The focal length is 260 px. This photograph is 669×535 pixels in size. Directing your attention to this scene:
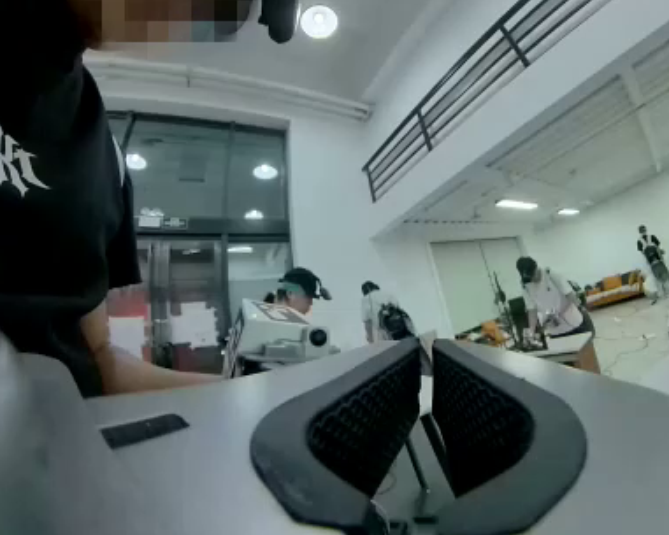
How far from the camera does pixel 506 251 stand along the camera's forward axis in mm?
5298

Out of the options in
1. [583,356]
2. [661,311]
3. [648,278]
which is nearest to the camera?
[583,356]

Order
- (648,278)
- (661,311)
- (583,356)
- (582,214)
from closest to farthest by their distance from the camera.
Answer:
(583,356)
(661,311)
(648,278)
(582,214)

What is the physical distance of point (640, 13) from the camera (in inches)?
16.85

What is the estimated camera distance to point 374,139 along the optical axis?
4.186 metres

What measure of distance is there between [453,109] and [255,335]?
3113 mm

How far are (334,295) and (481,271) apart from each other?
10.410 feet

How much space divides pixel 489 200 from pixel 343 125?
9.600 feet

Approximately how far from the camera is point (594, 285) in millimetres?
4512

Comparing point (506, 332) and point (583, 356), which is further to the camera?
point (506, 332)

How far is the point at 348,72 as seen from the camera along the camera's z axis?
3.803 metres

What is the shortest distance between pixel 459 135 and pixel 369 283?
5.974 ft

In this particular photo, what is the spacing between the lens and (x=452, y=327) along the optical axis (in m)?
4.309

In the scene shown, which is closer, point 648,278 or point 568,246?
point 648,278

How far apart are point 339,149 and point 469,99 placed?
8.253 ft

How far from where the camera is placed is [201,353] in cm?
331.4

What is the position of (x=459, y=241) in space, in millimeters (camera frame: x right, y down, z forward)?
(2425, -466, 4833)

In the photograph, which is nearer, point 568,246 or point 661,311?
point 661,311

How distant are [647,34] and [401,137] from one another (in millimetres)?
3068

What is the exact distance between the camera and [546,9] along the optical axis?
43.97 inches

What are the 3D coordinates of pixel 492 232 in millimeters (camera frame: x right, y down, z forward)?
(3462, -691, 5148)

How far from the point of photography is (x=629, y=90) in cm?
99.5

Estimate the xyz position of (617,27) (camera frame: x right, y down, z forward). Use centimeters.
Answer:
(179.6, -160.9, 62.1)
